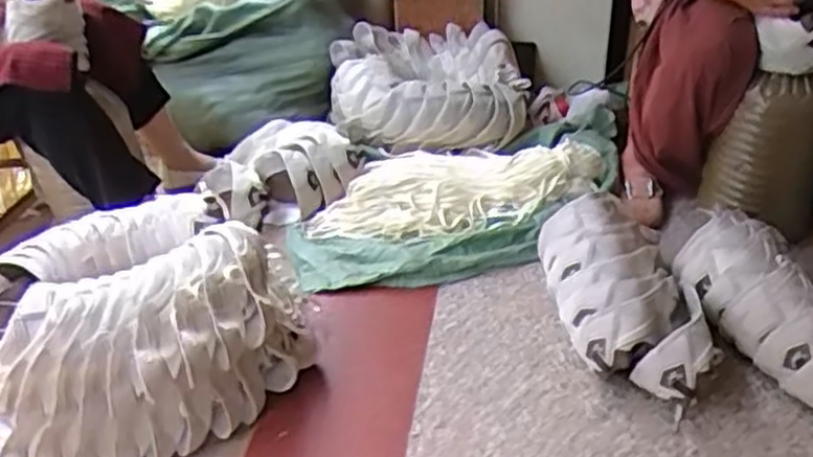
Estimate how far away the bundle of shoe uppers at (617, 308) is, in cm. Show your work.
Endpoints: (559, 209), (689, 404)
Physical size ≈ 37.2 cm
Apparent size = √((689 - 559)² + (404 - 209)²) = 234 px
Focal length ≈ 790 px
Depth = focal length × physical size / apparent size = 790 × 37.2 / 234 = 125.6 cm
